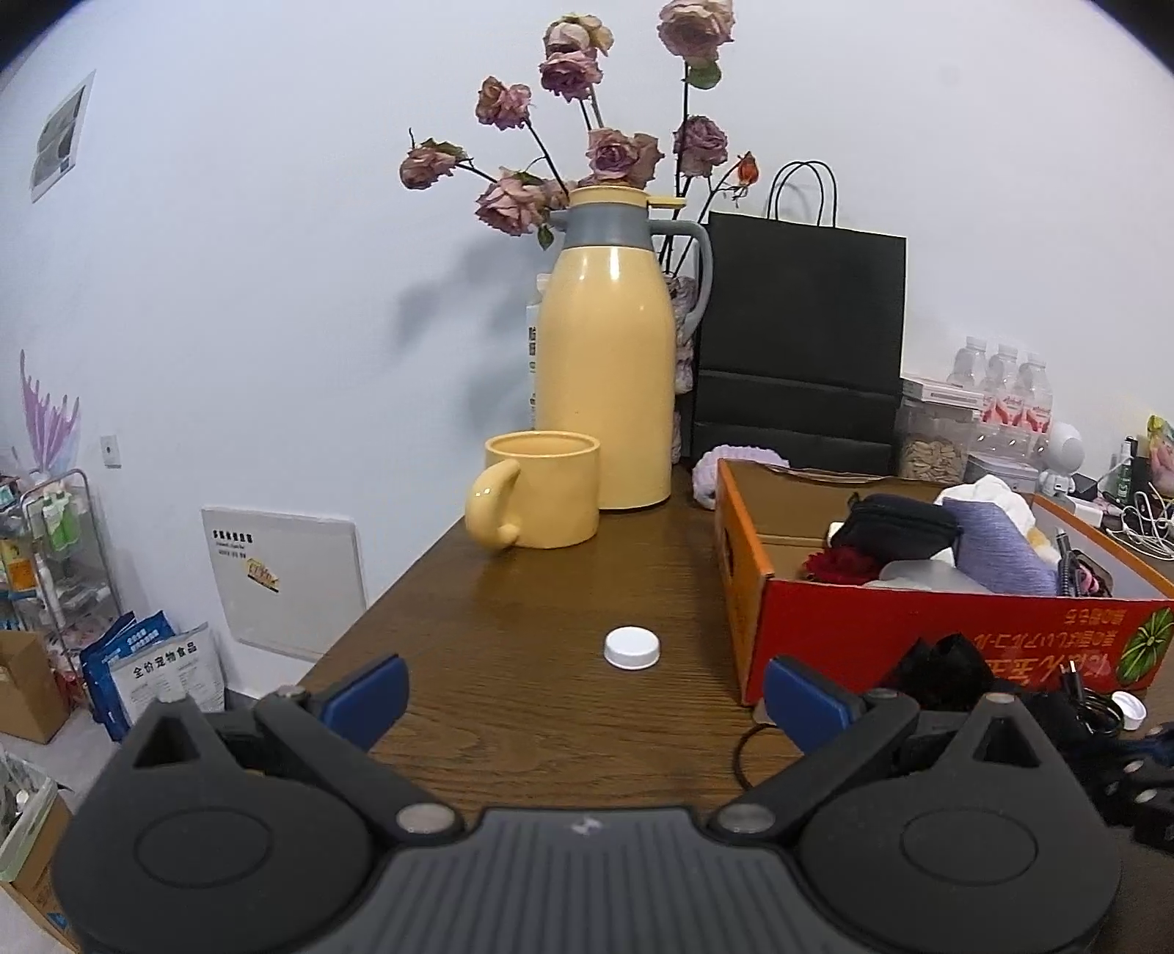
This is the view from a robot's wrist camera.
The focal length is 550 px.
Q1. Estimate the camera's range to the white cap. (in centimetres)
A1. 29 cm

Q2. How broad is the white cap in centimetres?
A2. 3 cm

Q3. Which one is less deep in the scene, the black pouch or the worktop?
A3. the black pouch

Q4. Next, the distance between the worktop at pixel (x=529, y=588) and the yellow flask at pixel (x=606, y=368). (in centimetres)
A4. 22 cm

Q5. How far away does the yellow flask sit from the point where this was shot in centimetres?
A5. 48 cm

